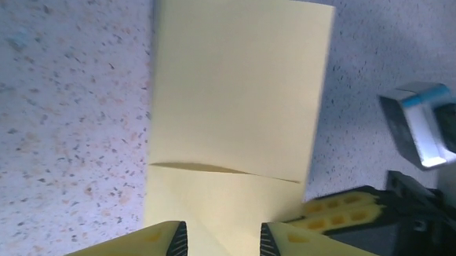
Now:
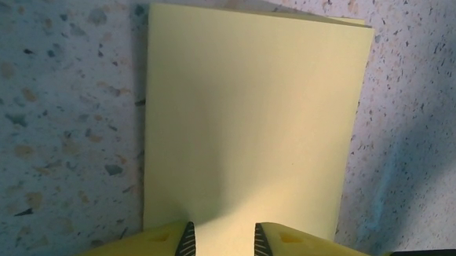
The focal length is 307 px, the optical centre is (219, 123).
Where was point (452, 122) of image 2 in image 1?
[361, 120]
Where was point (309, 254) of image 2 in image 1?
on the gripper
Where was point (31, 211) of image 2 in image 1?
[146, 88]
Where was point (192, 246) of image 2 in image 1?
on the gripper
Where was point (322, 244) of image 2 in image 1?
on the gripper
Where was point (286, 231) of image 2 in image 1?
on the gripper
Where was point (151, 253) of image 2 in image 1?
on the gripper
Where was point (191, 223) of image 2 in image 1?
on the gripper
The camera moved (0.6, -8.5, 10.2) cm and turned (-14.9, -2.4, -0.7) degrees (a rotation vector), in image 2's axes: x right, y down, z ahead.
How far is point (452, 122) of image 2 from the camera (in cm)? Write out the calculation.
In image 1: (361, 120)
Lens distortion: small
Corrected for the turn = (361, 120) rotated by (14.9, 2.4, 0.7) degrees = (383, 39)
Shift in y = 39 − 122 = -83 px
Pixels from centre = 39 − 123 = -84 px
Depth = (focal length × move down − pixels from centre × move ahead) / shift = (307 × (-8.5) − (-84) × 10.2) / (-83) = (-2609.5 − (-856.8)) / (-83) = -1752.7 / (-83) = 21.1 cm
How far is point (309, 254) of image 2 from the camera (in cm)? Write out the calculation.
In image 1: it moves with the camera, so can't triangulate
Estimated depth ≈ 6.9 cm
